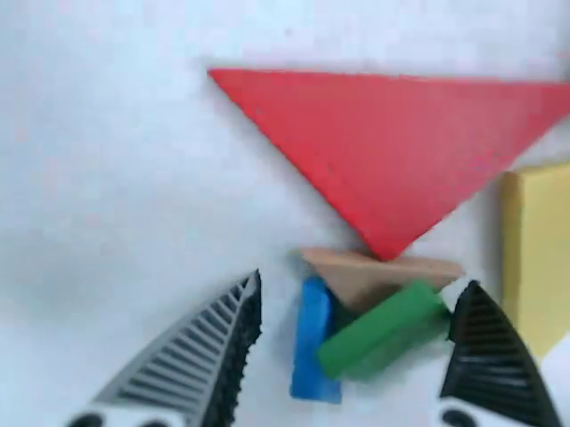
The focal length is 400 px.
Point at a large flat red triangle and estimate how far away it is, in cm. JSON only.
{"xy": [401, 151], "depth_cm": 11.5}
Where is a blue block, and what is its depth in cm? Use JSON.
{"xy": [313, 342], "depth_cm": 12.2}
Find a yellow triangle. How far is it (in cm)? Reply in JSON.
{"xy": [539, 258], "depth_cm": 12.0}
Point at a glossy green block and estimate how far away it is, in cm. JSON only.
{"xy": [383, 330], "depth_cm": 11.2}
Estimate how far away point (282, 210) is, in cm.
12.2
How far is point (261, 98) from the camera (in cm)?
11.0
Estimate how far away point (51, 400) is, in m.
0.140
